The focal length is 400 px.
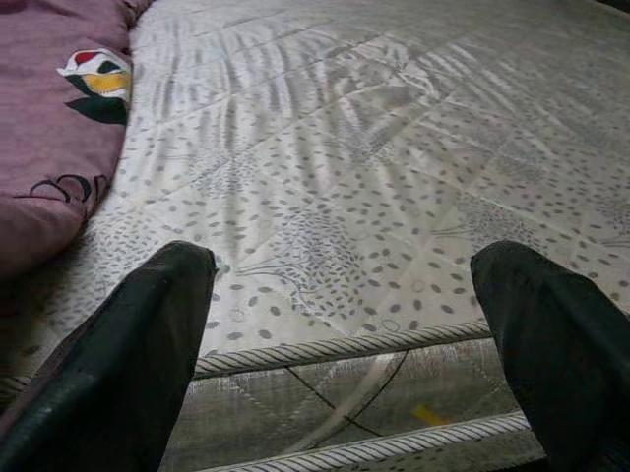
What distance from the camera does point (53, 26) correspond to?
0.487 meters

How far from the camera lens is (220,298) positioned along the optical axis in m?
0.256

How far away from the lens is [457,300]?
27.2 cm

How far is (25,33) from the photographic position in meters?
0.463

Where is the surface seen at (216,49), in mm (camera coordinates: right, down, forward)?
(-141, -256, 567)

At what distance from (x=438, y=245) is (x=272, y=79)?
0.324 m

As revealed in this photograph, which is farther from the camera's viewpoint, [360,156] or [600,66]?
[600,66]

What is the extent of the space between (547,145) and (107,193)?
0.454m

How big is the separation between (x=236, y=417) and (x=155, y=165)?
226 mm

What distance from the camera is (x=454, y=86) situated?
56.3 cm

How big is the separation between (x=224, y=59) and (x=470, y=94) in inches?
13.17

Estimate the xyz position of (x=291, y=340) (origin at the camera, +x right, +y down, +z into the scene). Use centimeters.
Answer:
(-1.4, 6.4, 23.7)

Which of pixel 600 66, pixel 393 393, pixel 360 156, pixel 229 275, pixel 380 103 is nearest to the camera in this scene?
pixel 393 393

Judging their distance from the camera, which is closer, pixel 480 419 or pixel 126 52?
pixel 480 419

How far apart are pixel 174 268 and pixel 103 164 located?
292 mm

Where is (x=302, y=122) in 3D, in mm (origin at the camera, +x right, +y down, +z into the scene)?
(-15, -118, 436)

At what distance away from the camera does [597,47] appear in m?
0.818

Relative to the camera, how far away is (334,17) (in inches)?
29.79

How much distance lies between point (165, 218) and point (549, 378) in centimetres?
28.0

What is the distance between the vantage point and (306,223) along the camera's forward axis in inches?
12.40

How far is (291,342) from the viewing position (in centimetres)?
23.7

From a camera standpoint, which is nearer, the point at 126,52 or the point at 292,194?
the point at 292,194

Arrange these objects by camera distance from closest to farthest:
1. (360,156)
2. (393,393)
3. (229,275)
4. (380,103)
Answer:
1. (393,393)
2. (229,275)
3. (360,156)
4. (380,103)
